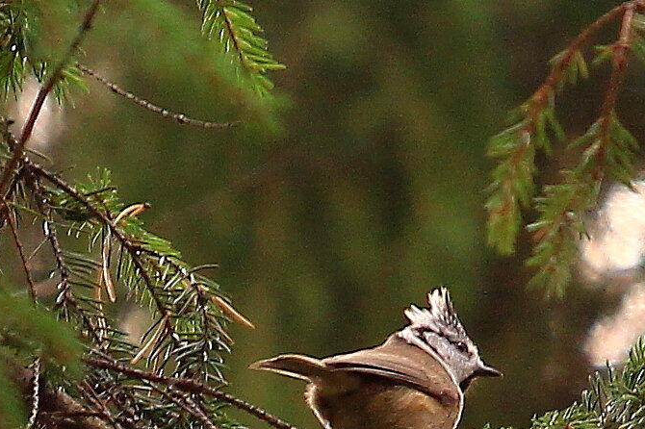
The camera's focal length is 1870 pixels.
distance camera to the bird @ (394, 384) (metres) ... 0.87
